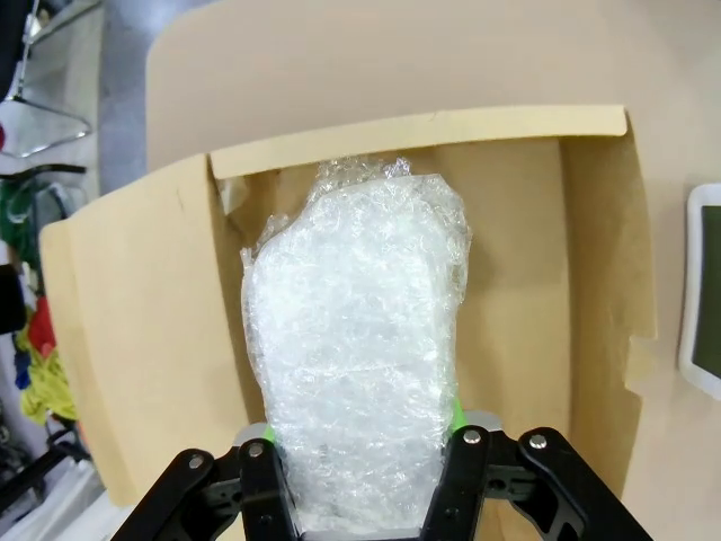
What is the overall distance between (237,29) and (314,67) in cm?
6.7

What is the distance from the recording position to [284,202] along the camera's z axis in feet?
0.79

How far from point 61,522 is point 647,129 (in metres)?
1.78

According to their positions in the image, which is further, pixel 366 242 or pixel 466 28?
pixel 466 28

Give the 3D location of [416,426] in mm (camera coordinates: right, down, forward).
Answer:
(14, 40, 104)

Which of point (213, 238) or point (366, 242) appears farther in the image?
point (213, 238)

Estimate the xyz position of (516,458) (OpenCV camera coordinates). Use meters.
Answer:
(0.041, 0.049, 0.098)

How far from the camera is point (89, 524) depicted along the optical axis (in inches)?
39.49

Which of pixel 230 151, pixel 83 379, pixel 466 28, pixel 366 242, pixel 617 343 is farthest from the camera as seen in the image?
pixel 83 379

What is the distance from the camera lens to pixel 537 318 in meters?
0.24

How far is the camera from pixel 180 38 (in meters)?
0.24

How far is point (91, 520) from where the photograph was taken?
40.59 inches

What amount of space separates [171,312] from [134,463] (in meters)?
0.14

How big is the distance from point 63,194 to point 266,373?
4.596 ft

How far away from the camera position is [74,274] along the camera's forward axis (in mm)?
238

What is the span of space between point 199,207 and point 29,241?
135.9cm

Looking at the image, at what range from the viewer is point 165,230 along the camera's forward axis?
0.18m

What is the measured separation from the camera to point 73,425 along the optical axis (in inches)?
44.61

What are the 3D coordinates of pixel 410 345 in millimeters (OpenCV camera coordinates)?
(12, 17, 103)

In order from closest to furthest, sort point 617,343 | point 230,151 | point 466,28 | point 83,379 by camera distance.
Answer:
point 230,151
point 617,343
point 466,28
point 83,379

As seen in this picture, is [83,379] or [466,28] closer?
[466,28]

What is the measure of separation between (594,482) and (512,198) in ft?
0.60

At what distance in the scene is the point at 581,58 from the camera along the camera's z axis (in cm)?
21.5
